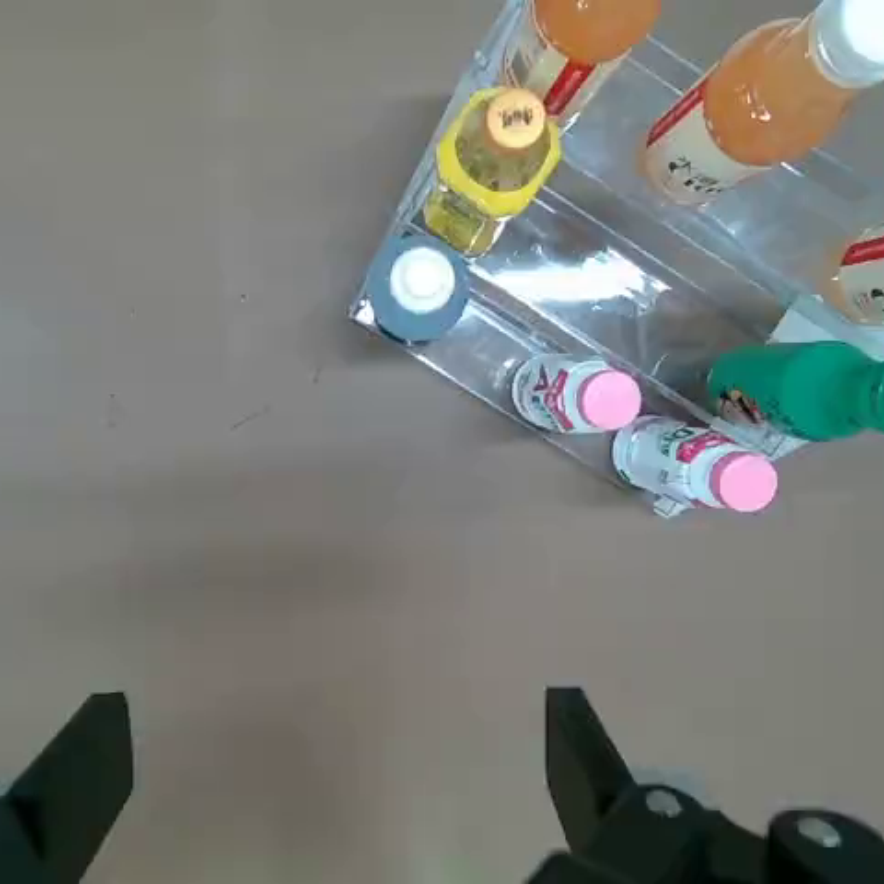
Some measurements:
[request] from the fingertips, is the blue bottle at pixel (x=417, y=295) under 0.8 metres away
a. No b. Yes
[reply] b
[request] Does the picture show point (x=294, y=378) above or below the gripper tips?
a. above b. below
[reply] a
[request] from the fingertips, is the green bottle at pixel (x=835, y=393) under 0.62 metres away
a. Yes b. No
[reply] a
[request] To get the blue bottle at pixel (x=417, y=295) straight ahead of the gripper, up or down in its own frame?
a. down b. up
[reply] b
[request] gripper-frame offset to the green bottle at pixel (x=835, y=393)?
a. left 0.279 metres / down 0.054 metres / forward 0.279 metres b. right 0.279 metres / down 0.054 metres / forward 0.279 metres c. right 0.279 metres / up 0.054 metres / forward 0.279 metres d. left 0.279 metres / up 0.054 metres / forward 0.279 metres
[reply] c
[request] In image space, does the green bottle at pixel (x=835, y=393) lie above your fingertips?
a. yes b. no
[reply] a
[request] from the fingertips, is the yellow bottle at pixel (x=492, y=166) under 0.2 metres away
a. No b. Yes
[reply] a
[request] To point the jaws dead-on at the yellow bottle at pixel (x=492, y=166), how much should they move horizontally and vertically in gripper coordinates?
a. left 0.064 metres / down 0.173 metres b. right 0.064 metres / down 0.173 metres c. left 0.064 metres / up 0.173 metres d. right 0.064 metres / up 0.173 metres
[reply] d
